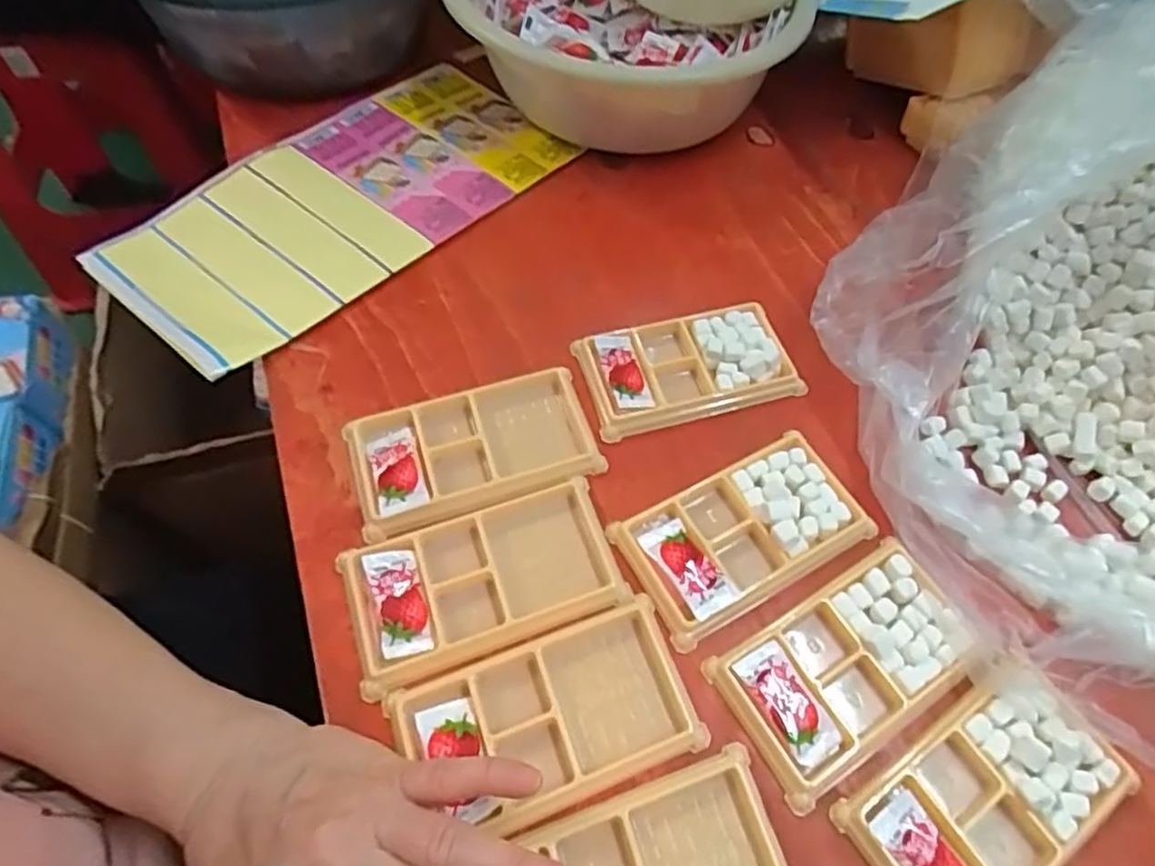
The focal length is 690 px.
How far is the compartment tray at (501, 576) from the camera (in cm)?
36.6
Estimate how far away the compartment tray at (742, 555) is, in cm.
38.8
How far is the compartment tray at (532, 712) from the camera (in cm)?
33.6
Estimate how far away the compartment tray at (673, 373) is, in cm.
44.8
